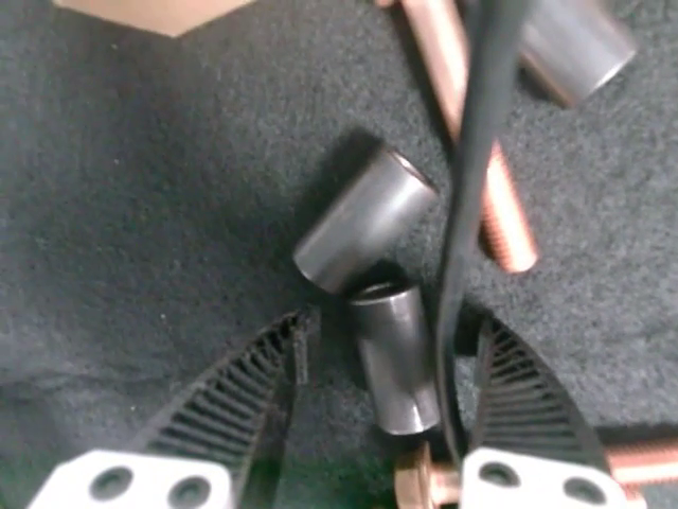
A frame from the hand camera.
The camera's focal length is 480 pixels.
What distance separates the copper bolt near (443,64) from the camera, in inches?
about 4.6 inches
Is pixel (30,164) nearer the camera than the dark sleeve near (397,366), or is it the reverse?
the dark sleeve near (397,366)
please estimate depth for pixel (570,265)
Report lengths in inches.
about 4.9 inches
